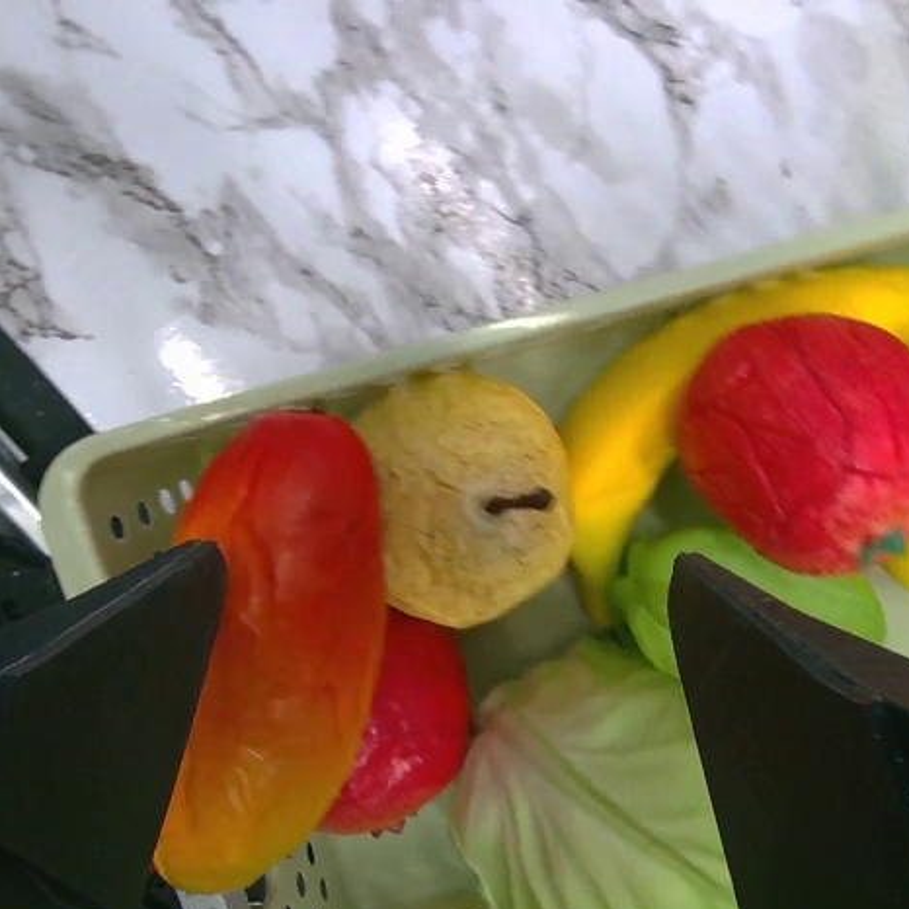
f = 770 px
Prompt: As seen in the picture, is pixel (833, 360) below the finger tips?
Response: no

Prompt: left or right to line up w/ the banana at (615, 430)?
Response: right

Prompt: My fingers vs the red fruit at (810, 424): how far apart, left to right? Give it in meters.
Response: 0.086 to the right

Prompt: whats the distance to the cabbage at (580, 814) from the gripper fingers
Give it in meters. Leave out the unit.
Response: 0.098

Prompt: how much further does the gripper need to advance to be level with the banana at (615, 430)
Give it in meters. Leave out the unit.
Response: 0.077

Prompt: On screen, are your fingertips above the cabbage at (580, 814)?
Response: yes

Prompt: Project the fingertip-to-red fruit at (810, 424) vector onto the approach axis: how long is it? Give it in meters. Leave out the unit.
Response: 0.043

